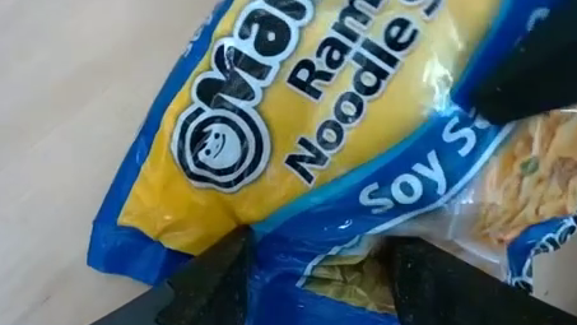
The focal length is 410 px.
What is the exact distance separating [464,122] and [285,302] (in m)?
0.061

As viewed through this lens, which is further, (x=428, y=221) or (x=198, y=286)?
(x=428, y=221)

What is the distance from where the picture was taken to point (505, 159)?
0.091 m

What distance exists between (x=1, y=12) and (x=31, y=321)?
83 mm

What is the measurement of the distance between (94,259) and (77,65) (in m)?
0.053

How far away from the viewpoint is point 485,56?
80mm

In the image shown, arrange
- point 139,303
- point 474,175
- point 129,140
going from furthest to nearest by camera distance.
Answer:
point 129,140, point 474,175, point 139,303

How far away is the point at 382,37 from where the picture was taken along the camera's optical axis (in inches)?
3.12

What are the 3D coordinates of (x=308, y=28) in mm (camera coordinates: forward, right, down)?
(80, 4, -26)

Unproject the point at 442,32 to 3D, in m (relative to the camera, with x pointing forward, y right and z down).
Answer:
(0.079, 0.029, -0.024)

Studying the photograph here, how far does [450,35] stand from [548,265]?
0.297 ft

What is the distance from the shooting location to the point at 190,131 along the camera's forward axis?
3.47 inches

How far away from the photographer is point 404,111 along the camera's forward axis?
83mm

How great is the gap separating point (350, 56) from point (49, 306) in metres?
0.096

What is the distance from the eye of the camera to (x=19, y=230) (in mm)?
104

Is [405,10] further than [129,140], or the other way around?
[129,140]

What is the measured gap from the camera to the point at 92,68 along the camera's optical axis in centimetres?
11.3

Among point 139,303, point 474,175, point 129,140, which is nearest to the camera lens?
point 139,303

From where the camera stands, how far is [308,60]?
8.2cm

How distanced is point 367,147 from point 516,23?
0.035m

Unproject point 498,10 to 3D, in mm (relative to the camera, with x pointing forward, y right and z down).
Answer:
(77, 39, -28)

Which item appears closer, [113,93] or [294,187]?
[294,187]

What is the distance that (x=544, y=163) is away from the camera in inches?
3.71
